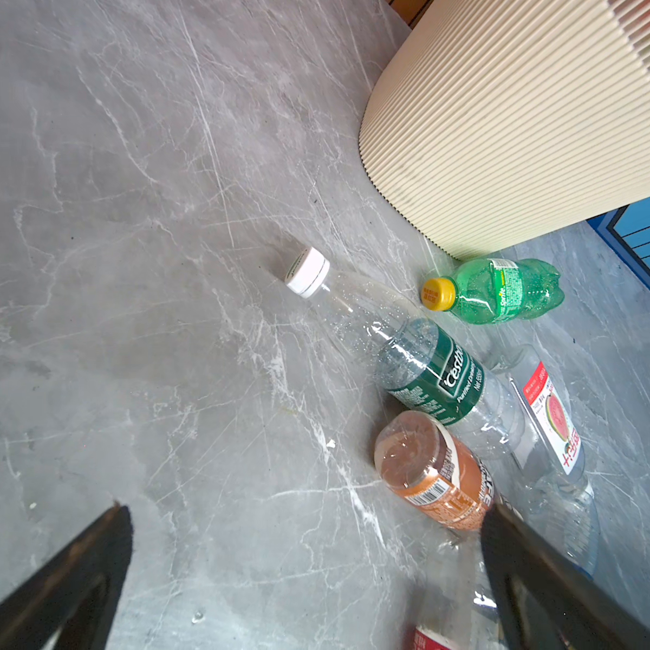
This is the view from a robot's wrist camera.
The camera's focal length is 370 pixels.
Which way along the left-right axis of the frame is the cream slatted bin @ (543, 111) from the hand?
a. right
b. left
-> a. right
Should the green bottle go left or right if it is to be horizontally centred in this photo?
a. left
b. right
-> a. left
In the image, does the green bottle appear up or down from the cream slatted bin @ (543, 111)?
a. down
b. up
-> a. down
